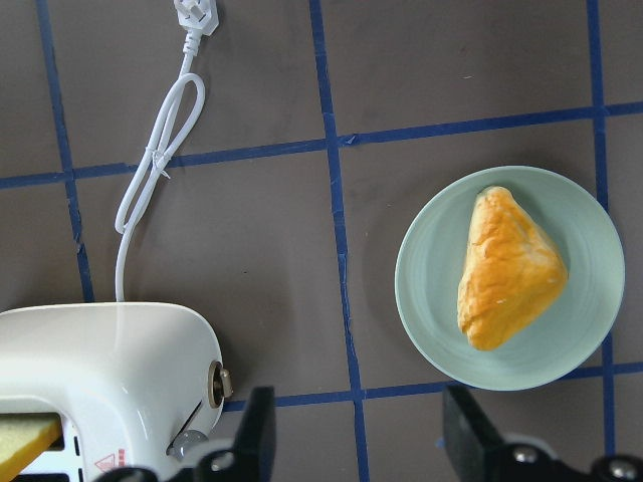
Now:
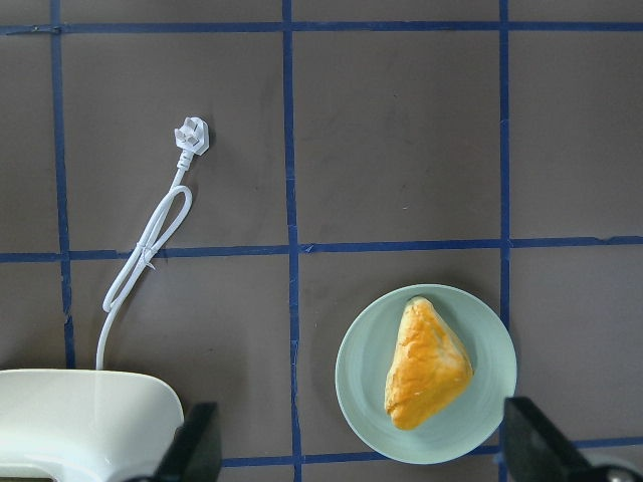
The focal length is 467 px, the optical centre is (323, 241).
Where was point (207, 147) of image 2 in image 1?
[217, 23]
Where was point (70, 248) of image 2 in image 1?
[74, 165]
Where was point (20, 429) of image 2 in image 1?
[18, 357]
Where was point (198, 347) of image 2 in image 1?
[230, 270]
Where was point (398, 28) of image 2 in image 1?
out of view
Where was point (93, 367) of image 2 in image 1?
[114, 298]
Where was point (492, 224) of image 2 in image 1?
[581, 88]
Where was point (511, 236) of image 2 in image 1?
[606, 101]
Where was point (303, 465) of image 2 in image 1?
[365, 401]
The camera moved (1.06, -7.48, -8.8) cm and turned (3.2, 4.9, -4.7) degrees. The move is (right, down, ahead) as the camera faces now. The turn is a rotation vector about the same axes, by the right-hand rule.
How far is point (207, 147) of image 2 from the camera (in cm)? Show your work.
In image 1: (217, 23)
Lens distortion: small
Corrected for the turn = (217, 23) rotated by (-3.2, -4.9, 4.7) degrees = (195, 40)
Parallax in y = 40 − 147 = -107 px
Pixels from centre = 40 − 241 = -201 px
Depth = (focal length × move down − pixels from centre × move ahead) ÷ parallax = (467 × (-7.48) − (-201) × (-8.8)) ÷ (-107) = (-3493.16 − 1768.8) ÷ (-107) = -5261.96 ÷ (-107) = 49.2 cm
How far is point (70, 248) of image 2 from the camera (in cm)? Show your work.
In image 1: (74, 165)
Lens distortion: small
Corrected for the turn = (74, 165) rotated by (-3.2, -4.9, 4.7) degrees = (29, 166)
Parallax in y = 166 − 248 = -82 px
Pixels from centre = 166 − 241 = -75 px
Depth = (focal length × move down − pixels from centre × move ahead) ÷ parallax = (467 × (-7.48) − (-75) × (-8.8)) ÷ (-82) = (-3493.16 − 660) ÷ (-82) = -4153.16 ÷ (-82) = 50.6 cm
